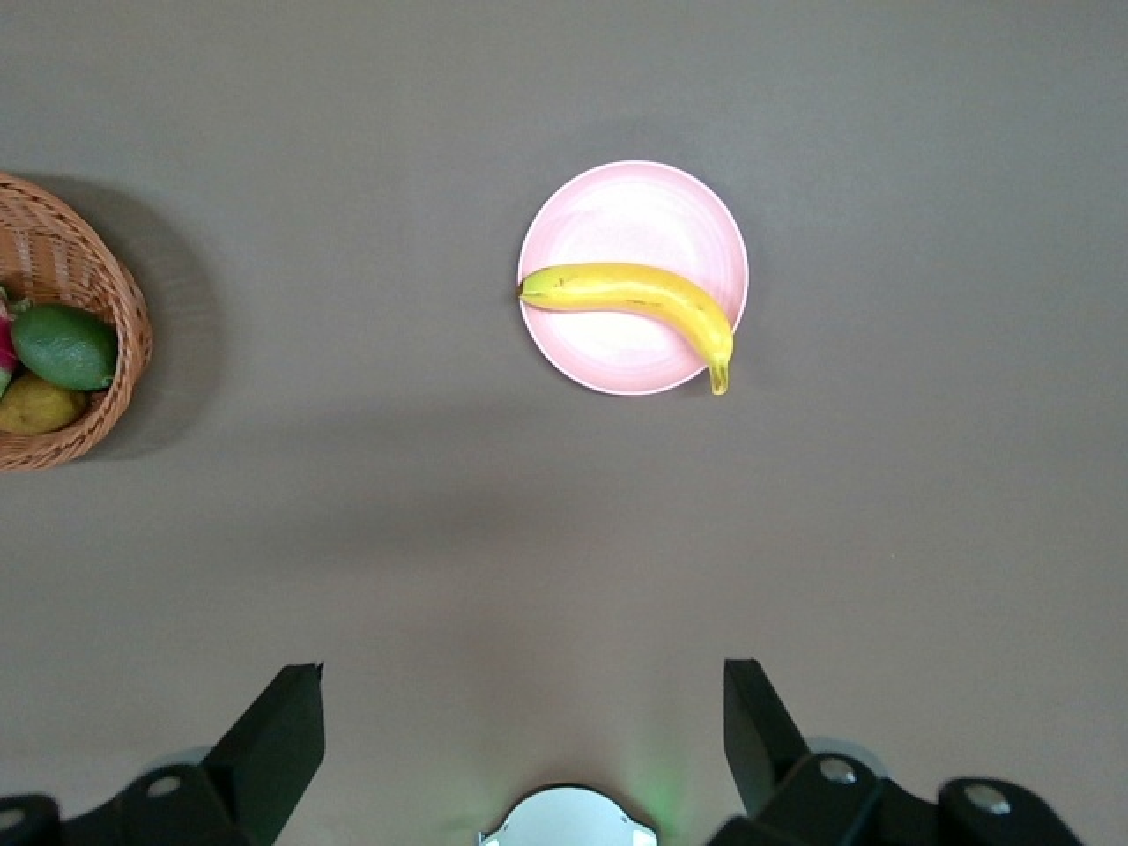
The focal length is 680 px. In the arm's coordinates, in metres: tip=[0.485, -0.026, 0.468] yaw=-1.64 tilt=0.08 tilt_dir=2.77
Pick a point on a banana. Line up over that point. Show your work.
Banana: at (596, 286)
Where the gripper would land: (563, 392)
Offset right in the picture ~ 0.029 m
Offset up in the picture ~ 0.095 m
Picture right, in the arm's axes = (cos(yaw), sin(yaw)) = (cos(-1.64), sin(-1.64)) = (-0.069, -0.998)
Picture up, in the arm's axes = (-sin(yaw), cos(yaw)) = (0.998, -0.069)
Move = offset right * picture right + offset up * picture up = 0.029 * (-0.069, -0.998) + 0.095 * (0.998, -0.069) = (0.093, -0.035) m
Goal = tip + move = (0.485, -0.026) + (0.093, -0.035) = (0.578, -0.061) m
Length of the move = sqrt(0.093**2 + (-0.035)**2) = 0.099 m
Already lined up (within 0.02 m)? 0.099 >= 0.02, so no
